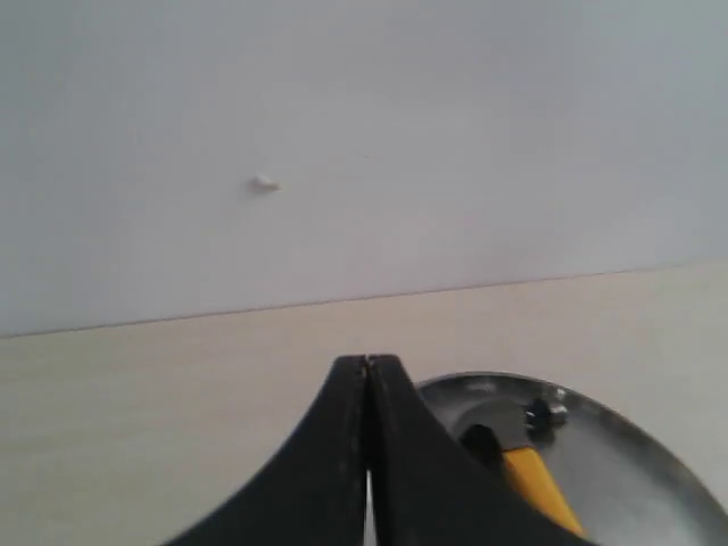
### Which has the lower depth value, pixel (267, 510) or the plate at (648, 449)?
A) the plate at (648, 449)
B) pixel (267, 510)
B) pixel (267, 510)

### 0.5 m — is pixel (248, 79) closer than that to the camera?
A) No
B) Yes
B) Yes

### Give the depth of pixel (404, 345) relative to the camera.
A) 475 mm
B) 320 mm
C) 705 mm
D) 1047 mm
A) 475 mm

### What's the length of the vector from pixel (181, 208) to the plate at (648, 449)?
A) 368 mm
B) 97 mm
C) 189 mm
A) 368 mm

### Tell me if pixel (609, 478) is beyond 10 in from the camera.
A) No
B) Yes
B) Yes

